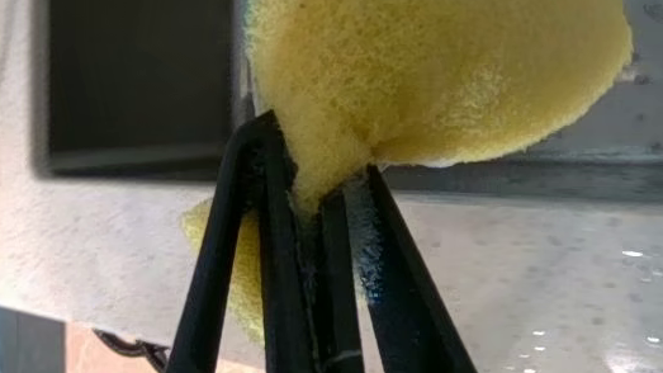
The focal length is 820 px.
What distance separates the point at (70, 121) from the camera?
59.4 cm
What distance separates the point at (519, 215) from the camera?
37.0 cm
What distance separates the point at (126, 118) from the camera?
63.4 cm
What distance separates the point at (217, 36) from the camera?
70.7 cm
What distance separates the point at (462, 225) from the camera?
38.4 cm
